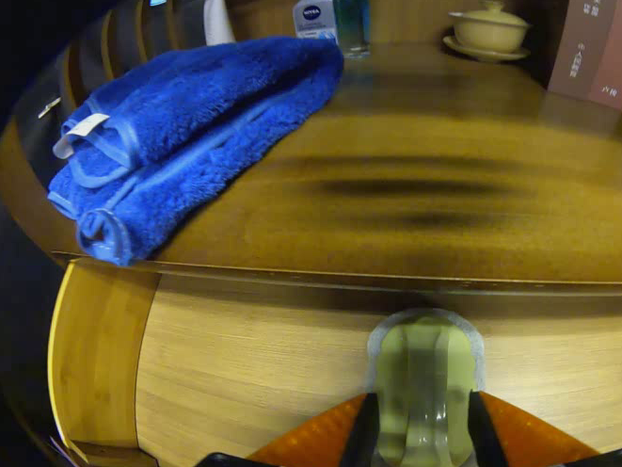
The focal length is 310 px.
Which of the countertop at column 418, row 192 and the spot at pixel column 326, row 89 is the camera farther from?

the spot at pixel column 326, row 89

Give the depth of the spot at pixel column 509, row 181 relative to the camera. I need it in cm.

11.1 cm

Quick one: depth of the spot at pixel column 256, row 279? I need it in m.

0.119 m

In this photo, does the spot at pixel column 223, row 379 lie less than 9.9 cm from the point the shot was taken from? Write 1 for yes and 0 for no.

0

